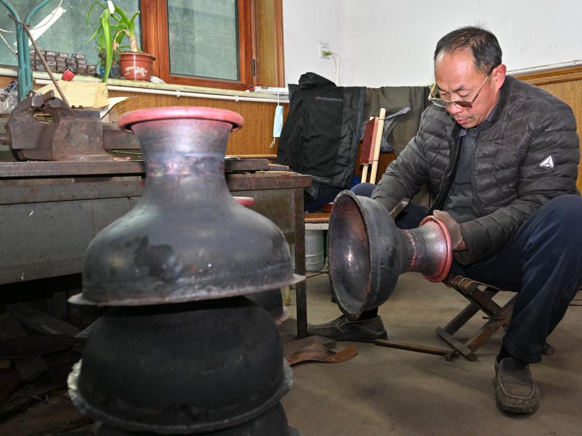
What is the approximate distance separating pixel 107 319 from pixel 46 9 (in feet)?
12.0

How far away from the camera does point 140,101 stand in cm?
409

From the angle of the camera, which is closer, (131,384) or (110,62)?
(131,384)

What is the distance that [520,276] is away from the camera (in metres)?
2.16

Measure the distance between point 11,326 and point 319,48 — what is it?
3.65 metres

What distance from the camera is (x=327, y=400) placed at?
203 centimetres

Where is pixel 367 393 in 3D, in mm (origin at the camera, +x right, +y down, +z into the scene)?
(310, 707, 2089)

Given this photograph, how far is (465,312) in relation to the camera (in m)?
2.65

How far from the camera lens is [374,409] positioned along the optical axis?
1950 millimetres

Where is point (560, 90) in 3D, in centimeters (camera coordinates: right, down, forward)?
(204, -97, 392)

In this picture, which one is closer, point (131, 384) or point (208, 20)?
point (131, 384)

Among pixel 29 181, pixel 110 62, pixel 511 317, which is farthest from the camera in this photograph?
pixel 110 62

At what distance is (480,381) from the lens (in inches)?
85.6

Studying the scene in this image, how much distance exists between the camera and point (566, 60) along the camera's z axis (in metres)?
3.89

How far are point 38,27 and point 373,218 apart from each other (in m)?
2.51

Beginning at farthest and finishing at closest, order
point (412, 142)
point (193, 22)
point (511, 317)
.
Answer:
point (193, 22) > point (412, 142) > point (511, 317)

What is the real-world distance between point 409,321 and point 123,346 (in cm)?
234

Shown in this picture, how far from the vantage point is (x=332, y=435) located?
176 cm

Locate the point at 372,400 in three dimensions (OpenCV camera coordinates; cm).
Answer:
(32, 71, 202)

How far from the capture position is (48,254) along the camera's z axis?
1.65 m

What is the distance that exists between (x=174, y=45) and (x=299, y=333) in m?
2.95

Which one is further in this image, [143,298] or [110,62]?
[110,62]

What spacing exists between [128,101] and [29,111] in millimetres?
2324
